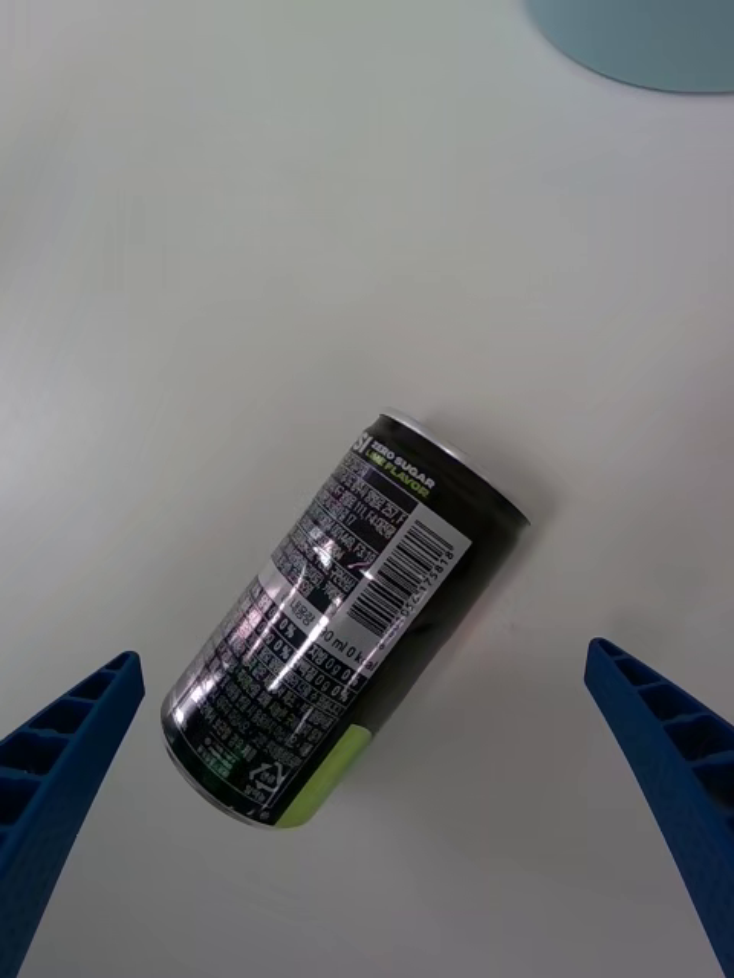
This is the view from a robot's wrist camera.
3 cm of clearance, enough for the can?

No

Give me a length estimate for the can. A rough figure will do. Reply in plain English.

From one end to the other, the can is roughly 10 cm.

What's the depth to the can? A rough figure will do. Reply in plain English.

The camera sees the can at a depth of 14 cm.

